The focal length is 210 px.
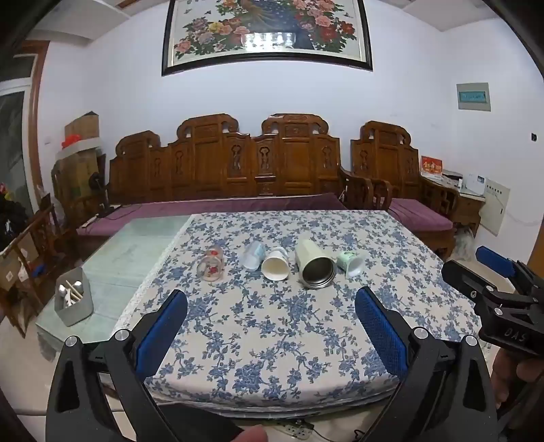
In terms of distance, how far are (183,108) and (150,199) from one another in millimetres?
838

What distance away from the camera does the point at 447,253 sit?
1173 mm

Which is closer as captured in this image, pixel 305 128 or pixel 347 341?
pixel 347 341

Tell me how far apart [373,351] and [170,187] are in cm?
174.2

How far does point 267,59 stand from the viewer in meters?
1.26

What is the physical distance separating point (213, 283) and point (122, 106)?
200.7 centimetres

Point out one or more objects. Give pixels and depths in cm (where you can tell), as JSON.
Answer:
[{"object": "white paper cup", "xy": [276, 264], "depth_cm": 52.9}, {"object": "clear plastic cup", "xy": [252, 256]}, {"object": "small pale-green cup", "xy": [352, 262], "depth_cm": 52.5}, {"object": "tall steel-lined tumbler", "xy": [315, 262], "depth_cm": 51.9}, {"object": "clear glass cup", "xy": [211, 266]}]

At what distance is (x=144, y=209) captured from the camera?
141.2 centimetres

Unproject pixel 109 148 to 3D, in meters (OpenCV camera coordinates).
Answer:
(-1.614, -0.822, 1.502)

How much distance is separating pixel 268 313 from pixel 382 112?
1827 mm

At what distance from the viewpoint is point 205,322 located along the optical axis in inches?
15.98

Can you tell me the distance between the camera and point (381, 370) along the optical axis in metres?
0.28

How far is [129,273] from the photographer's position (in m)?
0.56

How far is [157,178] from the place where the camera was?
1.57 meters

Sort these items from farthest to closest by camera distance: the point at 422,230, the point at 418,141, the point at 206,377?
the point at 418,141, the point at 422,230, the point at 206,377

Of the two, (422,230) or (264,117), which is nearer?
(422,230)

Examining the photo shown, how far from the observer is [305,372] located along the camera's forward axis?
0.30m

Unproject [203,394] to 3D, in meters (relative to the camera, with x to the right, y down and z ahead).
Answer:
(-0.119, 0.283, 0.267)
